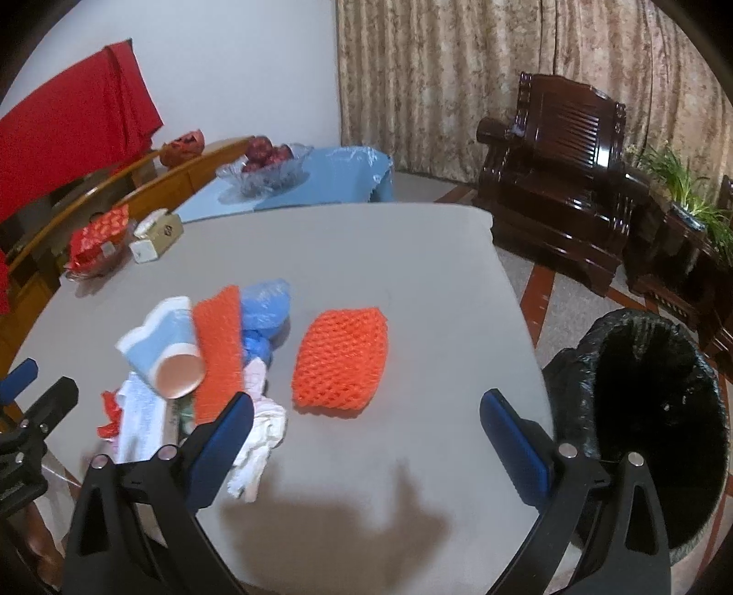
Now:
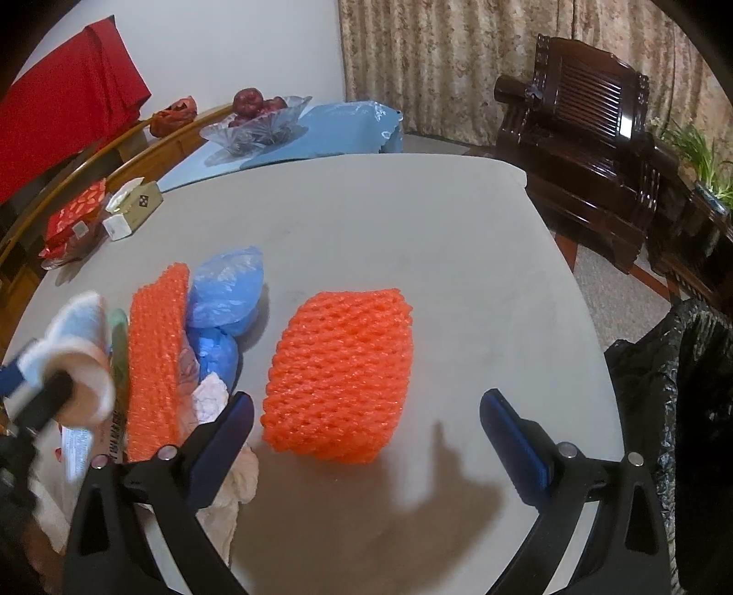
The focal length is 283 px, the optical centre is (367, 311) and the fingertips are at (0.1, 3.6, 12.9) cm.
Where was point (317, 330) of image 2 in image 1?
[328, 331]
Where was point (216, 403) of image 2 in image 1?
[259, 376]
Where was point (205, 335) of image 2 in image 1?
[249, 336]
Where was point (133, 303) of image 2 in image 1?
[194, 311]
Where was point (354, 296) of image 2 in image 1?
[350, 311]
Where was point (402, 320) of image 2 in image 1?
[380, 325]
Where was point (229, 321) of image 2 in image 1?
[270, 326]
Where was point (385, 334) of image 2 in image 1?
[370, 333]
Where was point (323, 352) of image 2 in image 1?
[332, 343]
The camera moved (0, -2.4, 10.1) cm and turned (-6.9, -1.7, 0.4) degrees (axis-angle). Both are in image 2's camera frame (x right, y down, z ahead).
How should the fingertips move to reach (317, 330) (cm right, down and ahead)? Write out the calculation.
Match in image 1: (328, 331)
Lens distortion: small
Corrected for the turn = (328, 331) rotated by (6.9, 1.7, -0.4) degrees = (337, 297)
Parallax in y = 297 − 330 = -33 px
Pixels from centre = 297 − 311 = -14 px
Depth = (focal length × move down − pixels from centre × move ahead) / parallax = (283 × (-2.4) − (-14) × 10.1) / (-33) = (-679.2 − (-141.4)) / (-33) = -537.8 / (-33) = 16.3 cm
Right of the camera = (x − centre x) × depth / focal length = (317 − 367) × 16.3 / 283 = -2.9 cm
Down from the camera = (y − centre y) × depth / focal length = (330 − 311) × 16.3 / 283 = 1.1 cm
Offset = (right, down, depth) − fingertips = (-2.9, 1.1, 16.3) − (0.1, 3.6, 12.9) = (-3.0, -2.5, 3.4) cm
Would the fingertips close on that exact spot? no
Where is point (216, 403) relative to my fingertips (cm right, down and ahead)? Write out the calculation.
Match in image 1: (259, 376)
Lens distortion: too large to triangulate
Depth ≈ 14.3 cm
Right of the camera ≈ -8.9 cm
Down from the camera ≈ 5.4 cm
Offset = (right, down, depth) − fingertips = (-8.9, 5.4, 14.3) − (0.1, 3.6, 12.9) = (-9.0, 1.8, 1.4) cm
Would the fingertips close on that exact spot? no
